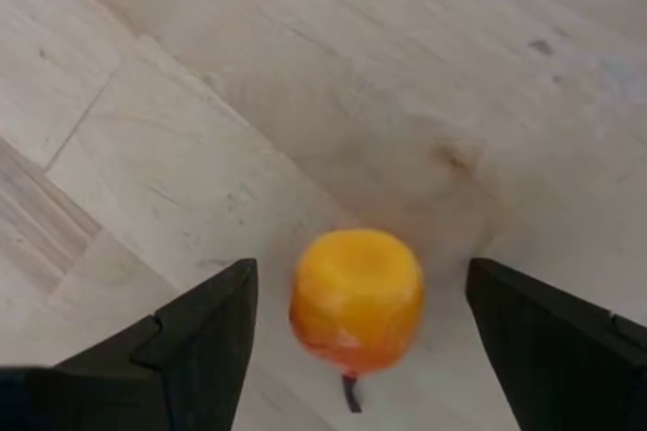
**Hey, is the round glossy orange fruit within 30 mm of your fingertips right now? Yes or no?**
yes

